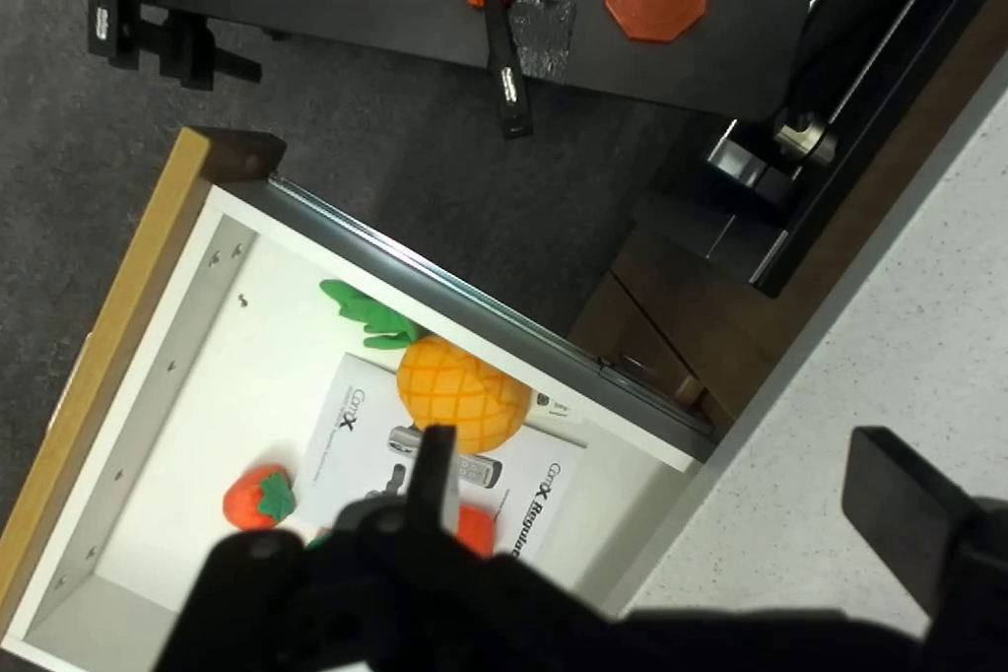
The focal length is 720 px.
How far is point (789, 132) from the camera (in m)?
0.569
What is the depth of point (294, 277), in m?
0.563
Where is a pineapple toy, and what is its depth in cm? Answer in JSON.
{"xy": [459, 392], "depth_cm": 50.4}
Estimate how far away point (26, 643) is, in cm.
53.9
